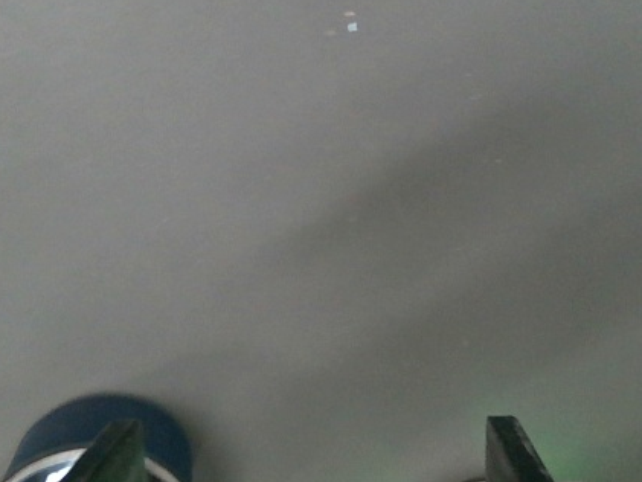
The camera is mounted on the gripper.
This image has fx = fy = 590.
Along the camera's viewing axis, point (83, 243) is 0.504 m out.
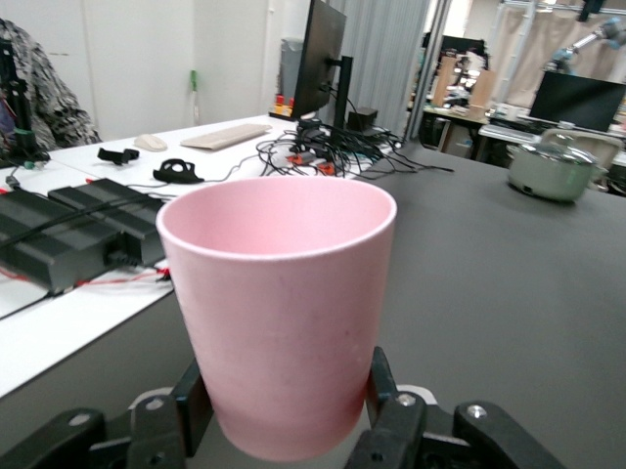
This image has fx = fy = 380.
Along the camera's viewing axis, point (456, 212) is 1.011 m out.
